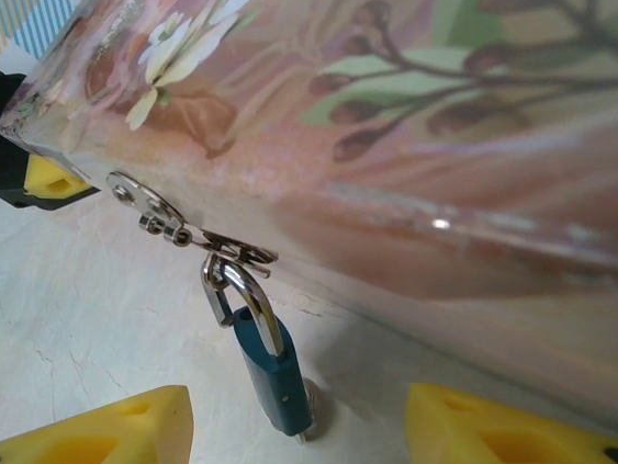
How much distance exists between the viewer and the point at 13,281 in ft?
1.08

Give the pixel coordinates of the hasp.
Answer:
(213, 246)

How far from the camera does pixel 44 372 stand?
22.9 centimetres

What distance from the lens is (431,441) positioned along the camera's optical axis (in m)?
0.08

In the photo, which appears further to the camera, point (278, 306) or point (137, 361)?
point (137, 361)

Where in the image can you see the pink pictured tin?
(406, 122)

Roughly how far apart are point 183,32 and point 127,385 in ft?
0.51

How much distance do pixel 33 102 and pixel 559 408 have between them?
0.15 metres

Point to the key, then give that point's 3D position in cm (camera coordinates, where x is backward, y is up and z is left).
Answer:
(306,405), at (-11.0, -4.5, 0.1)

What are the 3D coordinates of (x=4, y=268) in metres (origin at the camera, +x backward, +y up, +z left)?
(-0.358, -0.031, 0.263)

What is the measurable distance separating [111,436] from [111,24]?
0.10 m

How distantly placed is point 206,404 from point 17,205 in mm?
137

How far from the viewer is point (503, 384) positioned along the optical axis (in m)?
0.10

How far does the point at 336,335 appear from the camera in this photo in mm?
131

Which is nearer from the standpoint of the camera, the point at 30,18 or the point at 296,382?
the point at 296,382

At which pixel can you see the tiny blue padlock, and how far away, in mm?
(278, 372), 100 mm

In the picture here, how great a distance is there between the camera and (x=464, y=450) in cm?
6.3

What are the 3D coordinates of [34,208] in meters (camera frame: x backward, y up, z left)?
(-0.385, 0.021, 0.253)

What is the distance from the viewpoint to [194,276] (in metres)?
0.19

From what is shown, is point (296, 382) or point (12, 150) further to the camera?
point (12, 150)

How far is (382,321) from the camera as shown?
0.12 meters
